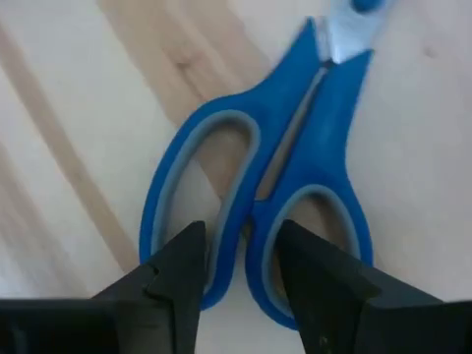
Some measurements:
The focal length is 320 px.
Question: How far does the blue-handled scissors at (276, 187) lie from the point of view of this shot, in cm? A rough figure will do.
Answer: about 10 cm

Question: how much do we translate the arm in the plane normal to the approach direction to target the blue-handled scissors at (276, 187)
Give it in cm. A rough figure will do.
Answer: 1 cm right, then 2 cm up

